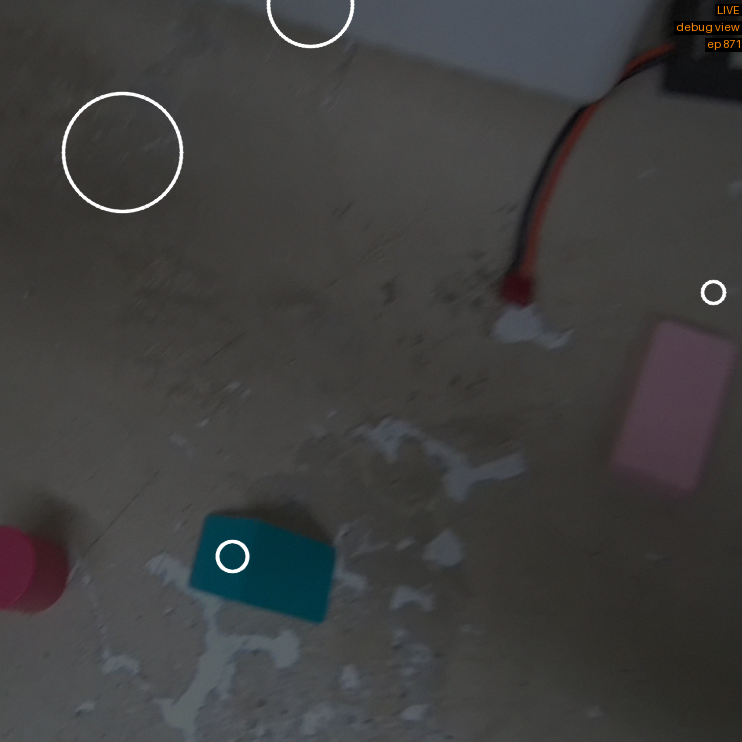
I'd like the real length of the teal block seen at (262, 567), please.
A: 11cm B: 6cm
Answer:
B: 6cm
